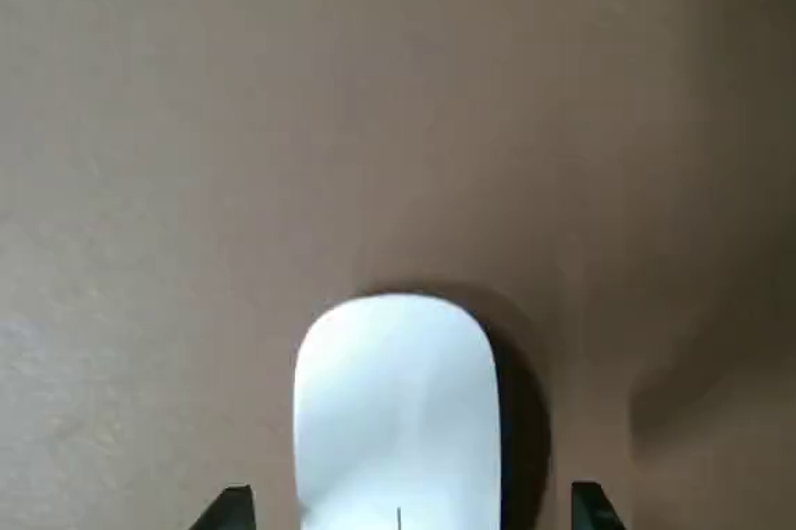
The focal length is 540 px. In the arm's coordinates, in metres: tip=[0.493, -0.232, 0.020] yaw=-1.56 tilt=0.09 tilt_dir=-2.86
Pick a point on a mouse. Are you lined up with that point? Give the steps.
Mouse: at (397, 454)
Where the gripper would land: (417, 490)
Error right in the image ≈ -0.006 m
Error up in the image ≈ 0.012 m
Image right, in the arm's axes = (cos(yaw), sin(yaw)) = (cos(-1.56), sin(-1.56)) = (0.011, -1.000)
Image up, in the arm's axes = (-sin(yaw), cos(yaw)) = (1.000, 0.011)
Move = error right × image right + error up × image up = -0.006 × (0.011, -1.000) + 0.012 × (1.000, 0.011) = (0.012, 0.006) m
Goal = tip + move = (0.493, -0.232) + (0.012, 0.006) = (0.505, -0.226) m
Length of the move = √(0.012² + 0.006²) = 0.013 m
Lined up (within 0.02 m)? 0.013 < 0.02, so yes
